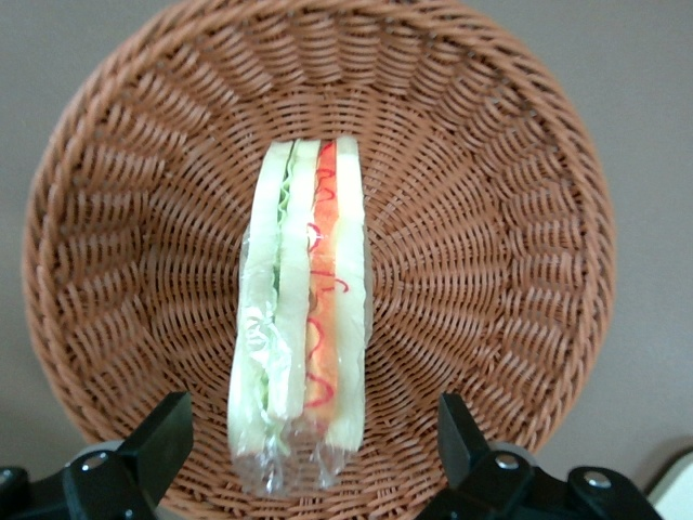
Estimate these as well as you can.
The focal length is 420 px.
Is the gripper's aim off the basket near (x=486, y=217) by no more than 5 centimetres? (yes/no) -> no
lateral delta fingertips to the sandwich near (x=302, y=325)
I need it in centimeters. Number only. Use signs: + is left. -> 0.5
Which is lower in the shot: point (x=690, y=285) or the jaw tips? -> the jaw tips
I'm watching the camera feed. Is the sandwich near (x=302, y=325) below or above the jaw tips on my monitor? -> above
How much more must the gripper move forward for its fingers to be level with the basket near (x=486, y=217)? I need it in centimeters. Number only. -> 9.8
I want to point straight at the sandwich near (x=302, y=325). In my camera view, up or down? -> up
